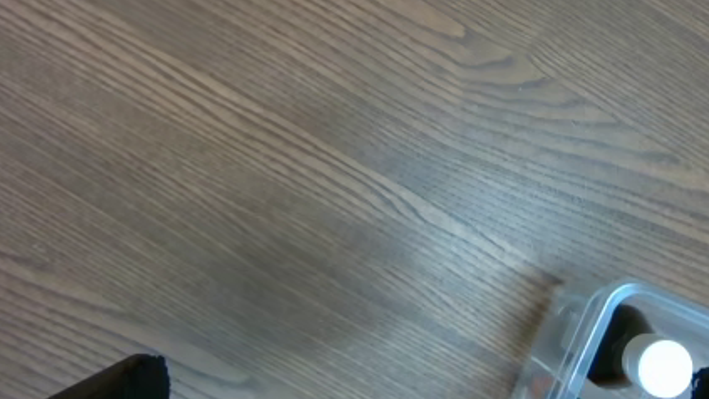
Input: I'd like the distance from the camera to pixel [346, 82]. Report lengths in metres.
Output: It's 0.383 metres away.
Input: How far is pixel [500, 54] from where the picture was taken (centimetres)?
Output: Maybe 38.3 centimetres.
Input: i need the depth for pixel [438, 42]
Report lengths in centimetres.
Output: Around 38.4 centimetres.
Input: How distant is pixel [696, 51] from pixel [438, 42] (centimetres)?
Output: Best guess: 20.0 centimetres.
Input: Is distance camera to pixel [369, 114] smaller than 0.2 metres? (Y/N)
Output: N
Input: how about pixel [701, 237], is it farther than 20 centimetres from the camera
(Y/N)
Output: Y
